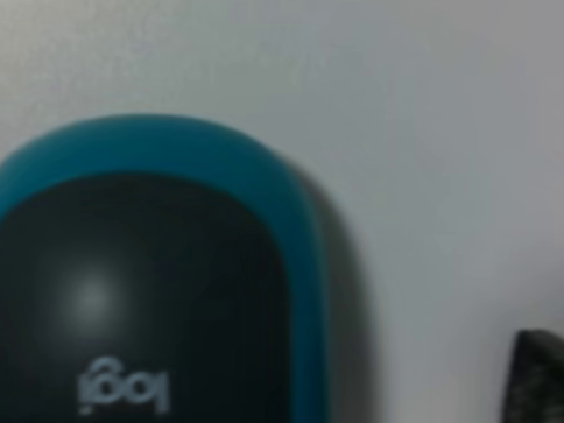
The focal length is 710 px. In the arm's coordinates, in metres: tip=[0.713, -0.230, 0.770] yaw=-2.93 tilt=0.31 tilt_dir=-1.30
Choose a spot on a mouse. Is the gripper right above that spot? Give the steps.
Mouse: at (140, 312)
Going straight down, the gripper lands at: (244, 383)
Offset right in the image ~ -0.014 m
Offset up in the image ~ 0.020 m
Image right, in the arm's axes = (cos(yaw), sin(yaw)) = (cos(-2.93), sin(-2.93)) = (-0.978, -0.210)
Image up, in the arm's axes = (-sin(yaw), cos(yaw)) = (0.210, -0.978)
Move = offset right * image right + offset up * image up = -0.014 * (-0.978, -0.210) + 0.020 * (0.210, -0.978) = (0.018, -0.017) m
Target = tip + move = (0.713, -0.230) + (0.018, -0.017) = (0.731, -0.247) m
Distance to move = sqrt(0.018**2 + (-0.017)**2) = 0.025 m
Lined up (within 0.02 m)? 0.025 >= 0.02, so no
